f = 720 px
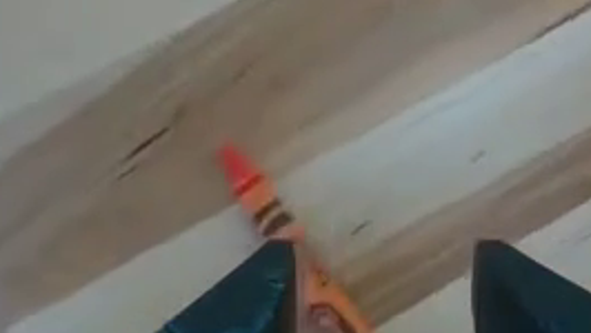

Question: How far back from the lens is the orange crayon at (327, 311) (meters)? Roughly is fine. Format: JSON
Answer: {"value_m": 0.18}

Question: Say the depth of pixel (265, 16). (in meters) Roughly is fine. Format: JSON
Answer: {"value_m": 0.18}

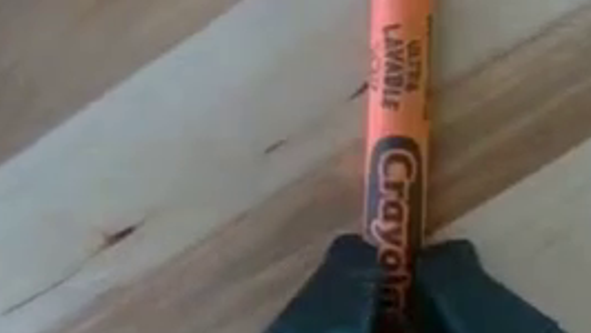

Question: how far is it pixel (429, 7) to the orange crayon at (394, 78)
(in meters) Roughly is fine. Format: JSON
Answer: {"value_m": 0.01}

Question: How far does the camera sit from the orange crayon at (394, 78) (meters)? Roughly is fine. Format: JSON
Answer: {"value_m": 0.08}

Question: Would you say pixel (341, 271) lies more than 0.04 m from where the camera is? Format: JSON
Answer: {"value": true}

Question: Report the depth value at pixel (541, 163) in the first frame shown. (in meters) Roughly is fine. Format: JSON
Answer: {"value_m": 0.19}

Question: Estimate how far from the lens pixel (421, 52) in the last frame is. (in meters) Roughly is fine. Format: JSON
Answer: {"value_m": 0.08}

